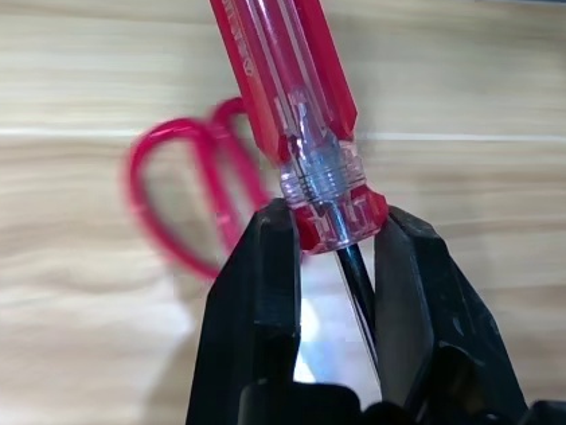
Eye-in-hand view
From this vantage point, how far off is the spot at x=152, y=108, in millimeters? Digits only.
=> 259
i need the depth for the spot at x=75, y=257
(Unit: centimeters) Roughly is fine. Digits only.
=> 23
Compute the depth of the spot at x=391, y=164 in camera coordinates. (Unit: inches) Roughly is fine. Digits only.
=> 10
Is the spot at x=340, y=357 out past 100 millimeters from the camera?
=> Yep.
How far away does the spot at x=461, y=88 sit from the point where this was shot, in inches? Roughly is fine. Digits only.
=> 11
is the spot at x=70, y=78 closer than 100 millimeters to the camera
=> Nope.
